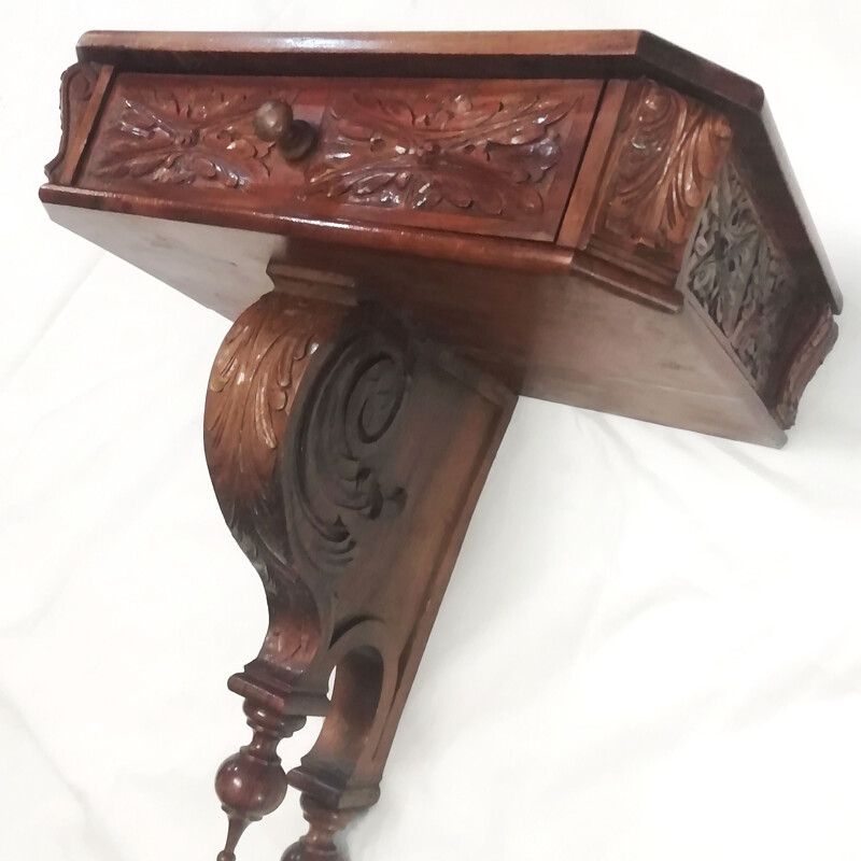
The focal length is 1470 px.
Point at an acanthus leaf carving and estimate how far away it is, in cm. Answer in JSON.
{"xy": [306, 449], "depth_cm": 90.1}
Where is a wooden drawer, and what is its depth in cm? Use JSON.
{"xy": [355, 146], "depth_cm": 81.9}
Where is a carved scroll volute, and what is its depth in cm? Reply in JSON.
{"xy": [72, 111], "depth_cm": 92.9}
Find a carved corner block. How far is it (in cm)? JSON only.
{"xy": [645, 186], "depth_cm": 74.2}
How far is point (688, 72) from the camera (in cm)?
73.0
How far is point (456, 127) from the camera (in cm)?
78.8
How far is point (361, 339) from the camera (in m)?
0.921
